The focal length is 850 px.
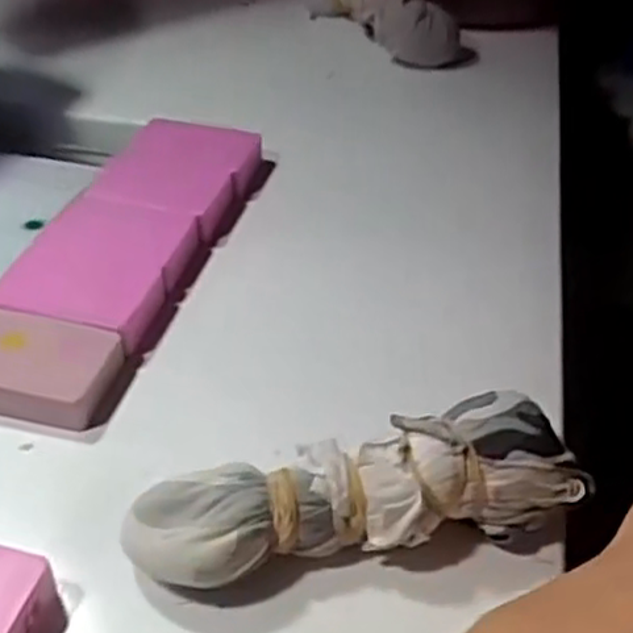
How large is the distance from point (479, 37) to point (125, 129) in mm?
263

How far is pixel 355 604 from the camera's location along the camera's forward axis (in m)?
0.29

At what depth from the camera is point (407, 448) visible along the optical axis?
11.63 inches

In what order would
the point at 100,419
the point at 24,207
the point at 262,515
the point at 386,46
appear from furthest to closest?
the point at 386,46
the point at 24,207
the point at 100,419
the point at 262,515

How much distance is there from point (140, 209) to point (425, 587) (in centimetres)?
25.2

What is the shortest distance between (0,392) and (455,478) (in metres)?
0.19

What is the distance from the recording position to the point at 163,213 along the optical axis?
456 mm

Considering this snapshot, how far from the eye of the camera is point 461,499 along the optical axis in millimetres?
295

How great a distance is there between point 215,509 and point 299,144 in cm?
47.1

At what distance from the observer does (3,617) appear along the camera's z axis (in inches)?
10.56

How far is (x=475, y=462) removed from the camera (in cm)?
29.3

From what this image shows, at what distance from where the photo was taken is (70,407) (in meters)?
0.35

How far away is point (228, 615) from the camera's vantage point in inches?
11.49

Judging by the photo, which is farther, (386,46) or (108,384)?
(386,46)

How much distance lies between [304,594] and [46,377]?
0.468 ft

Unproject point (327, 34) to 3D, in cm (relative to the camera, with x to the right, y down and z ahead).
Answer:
(0.8, -21.2, 64.3)

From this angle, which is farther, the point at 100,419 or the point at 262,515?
the point at 100,419

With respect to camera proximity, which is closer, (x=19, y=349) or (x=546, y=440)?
(x=546, y=440)

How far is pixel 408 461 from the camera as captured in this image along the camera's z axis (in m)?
0.29

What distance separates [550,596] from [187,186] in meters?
0.30

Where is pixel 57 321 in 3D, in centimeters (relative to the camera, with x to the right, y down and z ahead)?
(-11.6, 0.2, 37.7)

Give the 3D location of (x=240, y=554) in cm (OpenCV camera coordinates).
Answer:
(-2.5, 7.9, 28.2)

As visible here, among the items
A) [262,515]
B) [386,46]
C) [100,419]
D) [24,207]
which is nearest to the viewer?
[262,515]
